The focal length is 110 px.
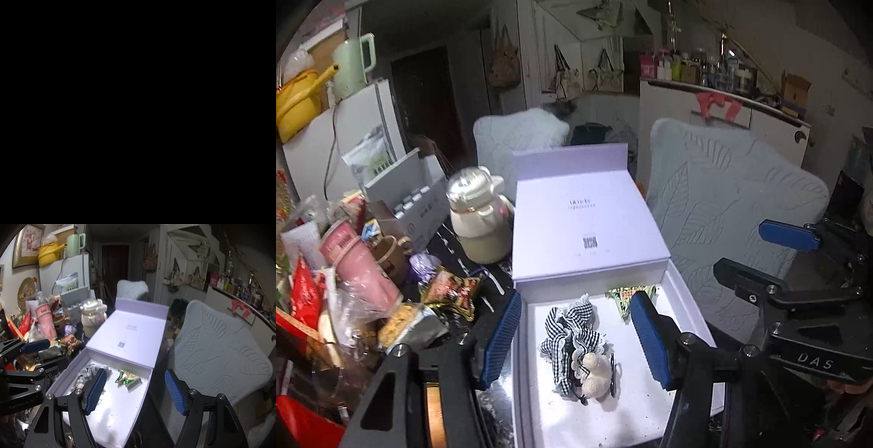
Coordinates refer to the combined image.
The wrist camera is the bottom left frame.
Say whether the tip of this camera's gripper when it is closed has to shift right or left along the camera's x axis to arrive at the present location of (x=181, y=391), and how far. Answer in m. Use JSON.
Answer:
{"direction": "right", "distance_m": 0.037}

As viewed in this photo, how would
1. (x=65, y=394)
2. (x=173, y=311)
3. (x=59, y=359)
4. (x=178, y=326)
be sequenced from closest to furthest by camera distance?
(x=59, y=359) < (x=65, y=394) < (x=178, y=326) < (x=173, y=311)

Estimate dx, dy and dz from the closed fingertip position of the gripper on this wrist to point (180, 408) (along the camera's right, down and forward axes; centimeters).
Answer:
(3.4, 1.6, -6.2)

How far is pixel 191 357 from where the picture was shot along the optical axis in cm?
38.8

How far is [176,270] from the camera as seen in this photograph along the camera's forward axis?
4.834 feet

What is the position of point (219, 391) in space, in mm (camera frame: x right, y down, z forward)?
(294, 175, 257)

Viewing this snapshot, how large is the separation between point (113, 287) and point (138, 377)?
368.8cm

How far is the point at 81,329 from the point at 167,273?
1718mm

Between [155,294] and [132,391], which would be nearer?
[132,391]

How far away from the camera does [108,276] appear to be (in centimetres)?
302.4

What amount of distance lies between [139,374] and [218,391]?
295 mm

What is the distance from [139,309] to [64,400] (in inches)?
15.81

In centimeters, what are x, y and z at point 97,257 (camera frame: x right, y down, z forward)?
(-124.5, -269.3, 243.4)

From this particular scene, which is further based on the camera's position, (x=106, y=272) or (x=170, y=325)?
(x=106, y=272)

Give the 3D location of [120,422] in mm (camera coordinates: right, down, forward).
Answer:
(-36, 192, 197)

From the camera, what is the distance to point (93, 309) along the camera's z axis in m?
0.36

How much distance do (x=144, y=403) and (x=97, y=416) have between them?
12.7cm

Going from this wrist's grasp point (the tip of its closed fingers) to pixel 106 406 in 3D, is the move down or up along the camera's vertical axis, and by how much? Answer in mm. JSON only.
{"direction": "down", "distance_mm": 129}

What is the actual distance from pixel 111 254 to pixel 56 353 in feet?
12.15

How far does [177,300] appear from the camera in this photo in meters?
1.73

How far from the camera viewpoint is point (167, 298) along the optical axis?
181.8cm

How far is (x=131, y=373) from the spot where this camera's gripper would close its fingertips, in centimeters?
18.7

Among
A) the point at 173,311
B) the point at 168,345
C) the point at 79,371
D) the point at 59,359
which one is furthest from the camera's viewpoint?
the point at 173,311

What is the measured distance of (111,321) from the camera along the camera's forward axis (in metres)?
0.39

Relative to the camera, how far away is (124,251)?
8.491ft

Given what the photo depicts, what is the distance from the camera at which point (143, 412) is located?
22.5 centimetres

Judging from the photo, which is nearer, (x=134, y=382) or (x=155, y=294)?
(x=134, y=382)
